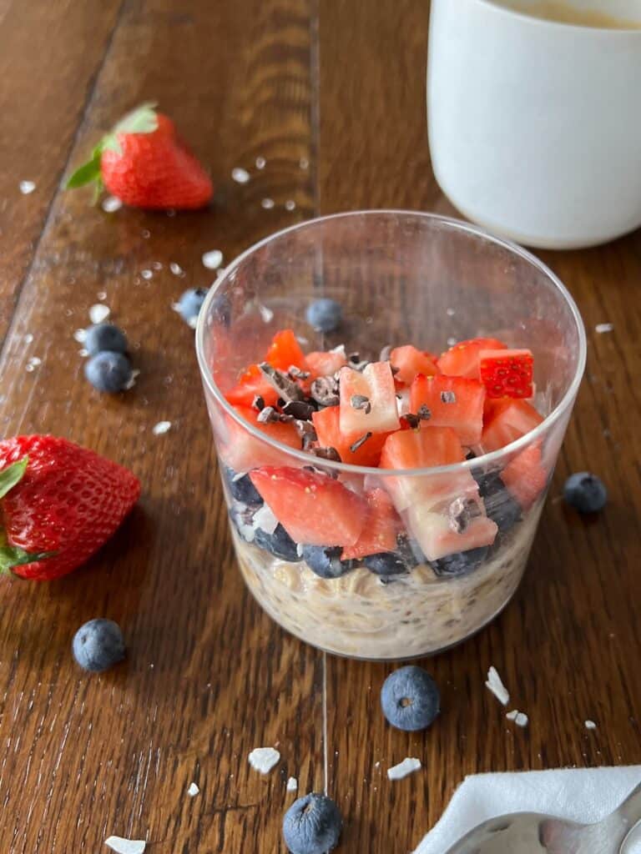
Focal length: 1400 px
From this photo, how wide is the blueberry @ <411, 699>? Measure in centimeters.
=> About 1.5 cm
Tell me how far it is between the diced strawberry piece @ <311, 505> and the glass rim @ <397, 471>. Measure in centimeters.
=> About 2.3 cm
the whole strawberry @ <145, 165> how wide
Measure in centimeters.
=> About 3.1 cm
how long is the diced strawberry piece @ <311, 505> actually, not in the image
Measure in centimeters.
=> About 2.6 cm
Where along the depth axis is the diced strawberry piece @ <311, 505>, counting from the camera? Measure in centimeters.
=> About 29.3 cm
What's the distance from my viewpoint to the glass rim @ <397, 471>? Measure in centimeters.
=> About 28.0 cm
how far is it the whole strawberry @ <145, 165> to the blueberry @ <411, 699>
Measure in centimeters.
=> About 20.6 cm
